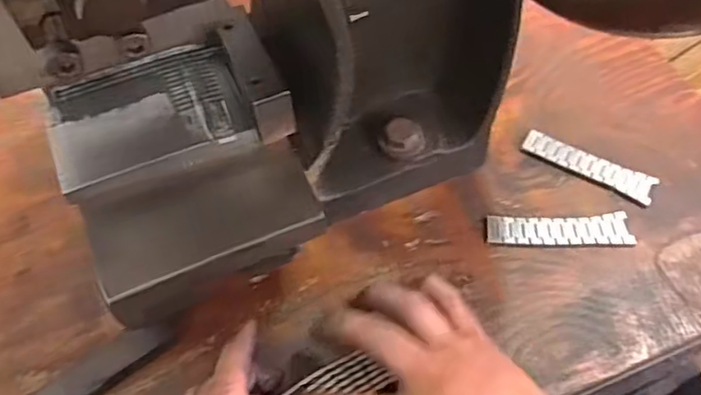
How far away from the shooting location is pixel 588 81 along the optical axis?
1.489ft

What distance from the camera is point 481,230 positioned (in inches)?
15.28

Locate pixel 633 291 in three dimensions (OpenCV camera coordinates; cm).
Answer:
(17.2, 5.7, 36.0)

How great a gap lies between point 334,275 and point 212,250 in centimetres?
10.2

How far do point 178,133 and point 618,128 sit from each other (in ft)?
1.001

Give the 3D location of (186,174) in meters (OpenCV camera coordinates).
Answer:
(-0.083, -0.012, 0.314)

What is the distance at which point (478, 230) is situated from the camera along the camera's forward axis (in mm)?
389

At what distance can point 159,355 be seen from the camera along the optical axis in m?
0.353

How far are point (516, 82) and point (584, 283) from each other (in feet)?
0.555

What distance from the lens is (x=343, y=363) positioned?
32.8 cm

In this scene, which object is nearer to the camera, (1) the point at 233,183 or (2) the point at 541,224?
(1) the point at 233,183

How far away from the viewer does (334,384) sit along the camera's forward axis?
32.1cm

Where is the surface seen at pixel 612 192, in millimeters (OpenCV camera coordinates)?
(176, -3, 399)

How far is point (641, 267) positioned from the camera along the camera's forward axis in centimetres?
37.2

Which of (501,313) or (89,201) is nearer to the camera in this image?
(89,201)

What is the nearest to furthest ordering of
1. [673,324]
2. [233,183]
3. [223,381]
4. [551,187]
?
[223,381]
[233,183]
[673,324]
[551,187]

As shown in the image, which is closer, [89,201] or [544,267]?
[89,201]

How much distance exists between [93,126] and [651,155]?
356 millimetres

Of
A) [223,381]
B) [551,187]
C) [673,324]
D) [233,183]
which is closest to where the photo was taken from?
[223,381]

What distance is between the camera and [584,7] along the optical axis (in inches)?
11.95

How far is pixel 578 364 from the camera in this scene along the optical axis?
342 millimetres

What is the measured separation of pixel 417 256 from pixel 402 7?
0.150 metres

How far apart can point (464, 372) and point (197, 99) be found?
199mm
